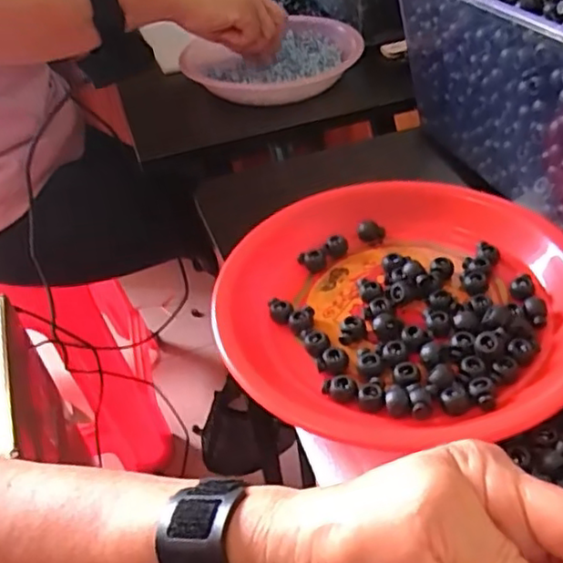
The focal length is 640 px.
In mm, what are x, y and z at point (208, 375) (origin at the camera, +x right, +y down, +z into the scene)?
(-161, 209, 1413)

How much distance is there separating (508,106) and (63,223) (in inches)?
27.46

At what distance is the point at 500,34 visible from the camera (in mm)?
420

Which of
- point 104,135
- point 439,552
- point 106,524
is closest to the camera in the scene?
point 439,552

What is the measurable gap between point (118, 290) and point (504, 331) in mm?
1082

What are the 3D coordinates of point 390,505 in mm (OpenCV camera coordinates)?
(41, 85, 238)

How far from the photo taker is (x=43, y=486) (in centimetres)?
32.9

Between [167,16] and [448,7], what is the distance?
0.292m

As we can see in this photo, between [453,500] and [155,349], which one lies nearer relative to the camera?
[453,500]

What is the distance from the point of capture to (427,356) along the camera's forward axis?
36.1cm

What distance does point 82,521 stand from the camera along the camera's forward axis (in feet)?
1.000

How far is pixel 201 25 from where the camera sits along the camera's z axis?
2.128ft

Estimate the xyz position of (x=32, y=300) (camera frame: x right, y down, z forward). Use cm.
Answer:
(-37.0, 2.8, 96.9)

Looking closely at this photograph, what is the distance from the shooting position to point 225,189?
0.569 meters

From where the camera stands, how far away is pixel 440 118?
556mm

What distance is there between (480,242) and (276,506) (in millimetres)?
244

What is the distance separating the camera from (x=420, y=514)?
0.226m

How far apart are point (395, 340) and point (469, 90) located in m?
0.225

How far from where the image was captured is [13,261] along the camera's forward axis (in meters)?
0.953

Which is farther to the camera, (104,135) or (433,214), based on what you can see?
(104,135)

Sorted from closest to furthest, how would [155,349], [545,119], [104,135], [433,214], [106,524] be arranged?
1. [106,524]
2. [545,119]
3. [433,214]
4. [104,135]
5. [155,349]

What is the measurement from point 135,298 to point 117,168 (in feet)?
1.907

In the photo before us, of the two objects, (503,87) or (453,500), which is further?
(503,87)
